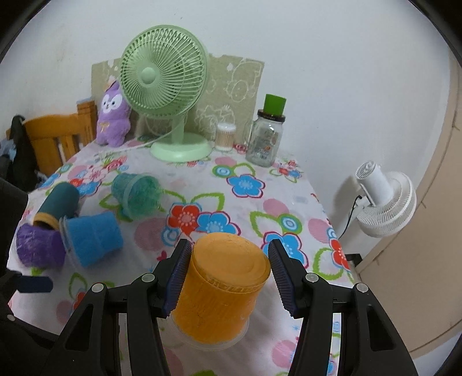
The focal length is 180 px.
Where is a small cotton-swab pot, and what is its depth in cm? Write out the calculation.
Pixel: (225, 137)
Edges: (215, 135), (234, 138)
Apparent span = √((234 - 215)² + (138 - 135)²) = 19 px
Physical span ≈ 5.4 cm
Distance = focal length × physical span / apparent span = 180 × 5.4 / 19 = 51.2 cm
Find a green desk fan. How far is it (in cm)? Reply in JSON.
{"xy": [167, 95], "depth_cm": 28.7}
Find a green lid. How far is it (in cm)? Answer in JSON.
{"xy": [275, 105], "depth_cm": 37.4}
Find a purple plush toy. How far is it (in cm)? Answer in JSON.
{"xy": [113, 116], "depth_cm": 40.5}
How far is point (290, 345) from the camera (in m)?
0.145
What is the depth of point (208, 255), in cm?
10.3
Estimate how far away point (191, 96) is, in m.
0.304
